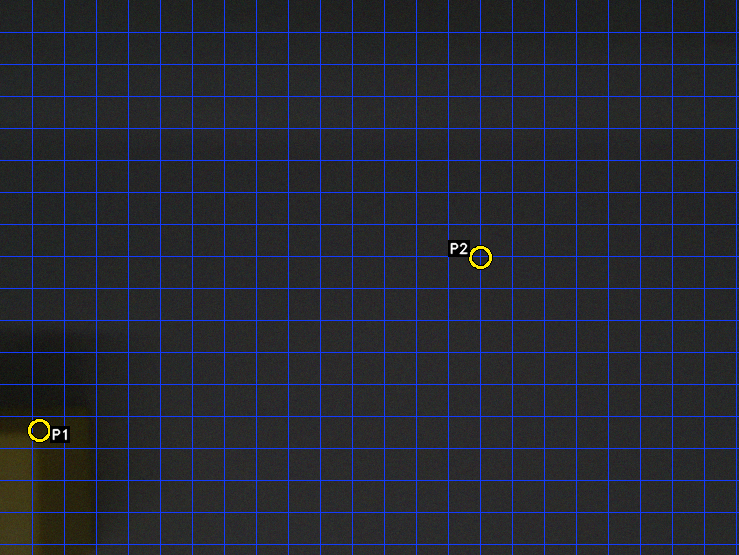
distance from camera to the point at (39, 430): 0.299 m.
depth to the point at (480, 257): 0.327 m.
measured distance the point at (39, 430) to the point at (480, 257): 0.130 m.
